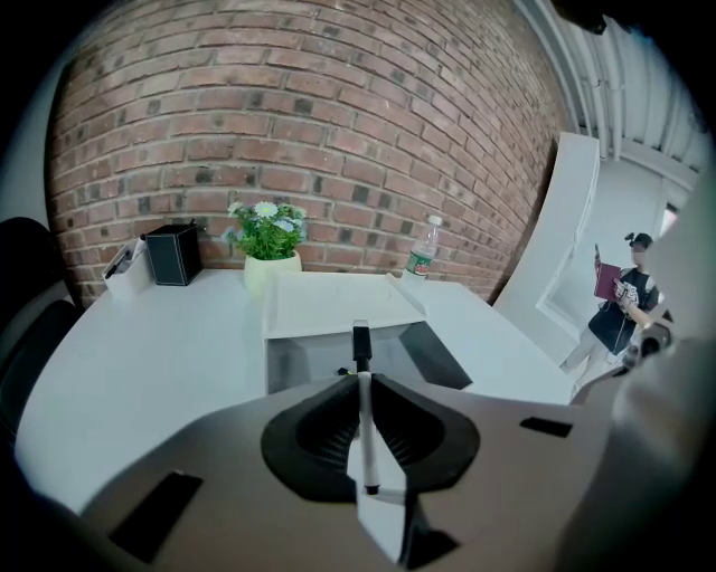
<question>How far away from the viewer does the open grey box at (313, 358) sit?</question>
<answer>~0.223 meters</answer>
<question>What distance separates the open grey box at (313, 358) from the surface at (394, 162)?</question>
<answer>~0.495 meters</answer>
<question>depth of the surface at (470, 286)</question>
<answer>~0.869 meters</answer>
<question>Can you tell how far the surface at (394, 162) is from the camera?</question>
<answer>~0.388 meters</answer>
